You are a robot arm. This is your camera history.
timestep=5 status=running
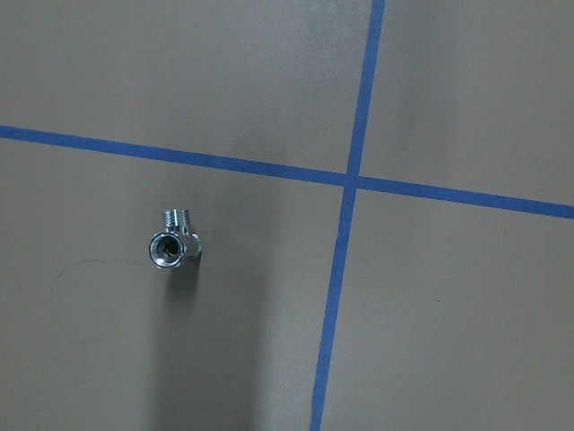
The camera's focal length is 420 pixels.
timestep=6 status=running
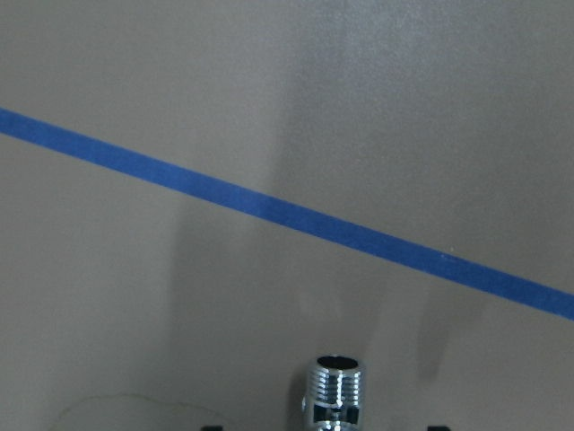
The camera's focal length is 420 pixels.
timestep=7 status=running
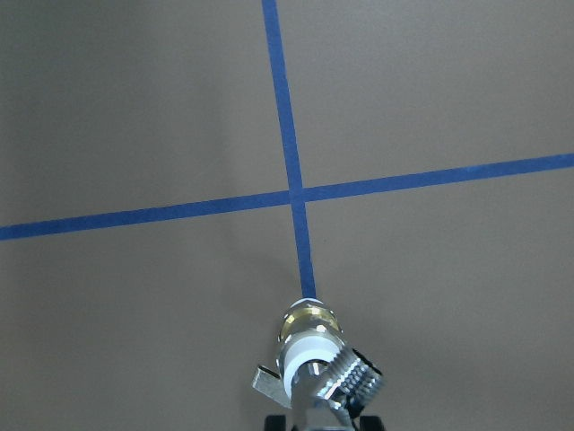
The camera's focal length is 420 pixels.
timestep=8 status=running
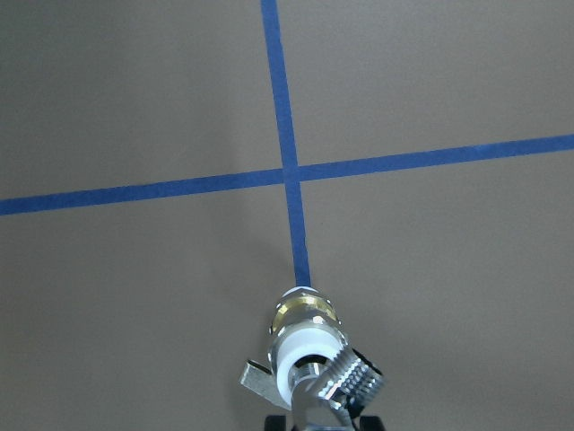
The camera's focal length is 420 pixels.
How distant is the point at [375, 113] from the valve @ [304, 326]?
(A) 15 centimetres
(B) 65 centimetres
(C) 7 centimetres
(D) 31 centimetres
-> (A)
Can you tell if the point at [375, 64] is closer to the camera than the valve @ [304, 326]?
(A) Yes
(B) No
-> (B)
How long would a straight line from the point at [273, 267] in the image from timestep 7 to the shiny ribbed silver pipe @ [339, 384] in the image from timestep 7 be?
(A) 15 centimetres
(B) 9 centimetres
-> (A)
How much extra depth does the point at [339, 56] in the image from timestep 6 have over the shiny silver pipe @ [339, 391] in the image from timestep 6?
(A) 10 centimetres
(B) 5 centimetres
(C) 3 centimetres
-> (C)
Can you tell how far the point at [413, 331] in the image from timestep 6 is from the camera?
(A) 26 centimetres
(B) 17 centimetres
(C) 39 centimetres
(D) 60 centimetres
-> (B)
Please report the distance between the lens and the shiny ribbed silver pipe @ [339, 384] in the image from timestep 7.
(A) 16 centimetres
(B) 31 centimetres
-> (A)
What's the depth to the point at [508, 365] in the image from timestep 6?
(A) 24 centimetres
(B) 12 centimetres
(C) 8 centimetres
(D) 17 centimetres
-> (D)
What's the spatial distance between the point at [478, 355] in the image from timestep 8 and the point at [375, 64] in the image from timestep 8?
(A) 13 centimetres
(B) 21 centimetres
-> (B)
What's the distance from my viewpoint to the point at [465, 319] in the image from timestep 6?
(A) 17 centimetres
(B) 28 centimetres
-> (A)
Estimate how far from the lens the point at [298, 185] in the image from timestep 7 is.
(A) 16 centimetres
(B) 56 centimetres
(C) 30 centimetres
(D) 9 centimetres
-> (C)
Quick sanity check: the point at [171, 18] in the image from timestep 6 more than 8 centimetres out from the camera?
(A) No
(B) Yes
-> (B)
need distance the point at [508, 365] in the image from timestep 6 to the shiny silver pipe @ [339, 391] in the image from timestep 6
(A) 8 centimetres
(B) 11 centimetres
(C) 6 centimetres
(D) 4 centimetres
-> (A)
